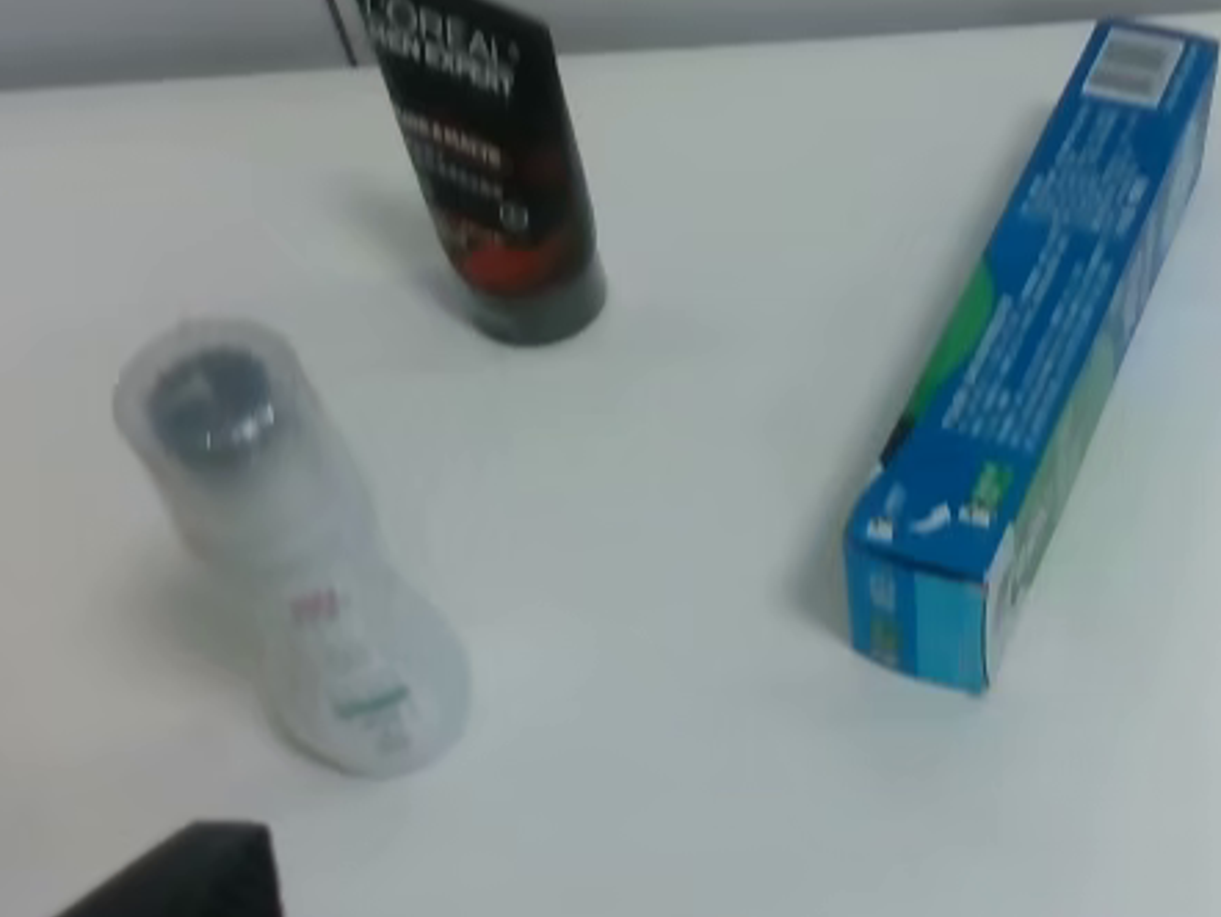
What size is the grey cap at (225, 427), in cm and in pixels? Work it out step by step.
Physical size ≈ 5.2 cm
Edge pixels: (174, 327), (286, 546)
Size in pixels = √((286 − 174)² + (546 − 327)²) = 246 px
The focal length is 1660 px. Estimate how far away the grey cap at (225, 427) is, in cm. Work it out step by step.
Distance from the camera = focal length × physical size / size in pixels = 1660 × 5.2 / 246 = 35.1 cm
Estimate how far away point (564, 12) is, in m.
0.654
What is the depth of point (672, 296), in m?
0.583
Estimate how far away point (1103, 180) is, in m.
0.522
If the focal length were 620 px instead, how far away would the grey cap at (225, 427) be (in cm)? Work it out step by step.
Distance from the camera = focal length × physical size / size in pixels = 620 × 5.2 / 246 = 13.1 cm
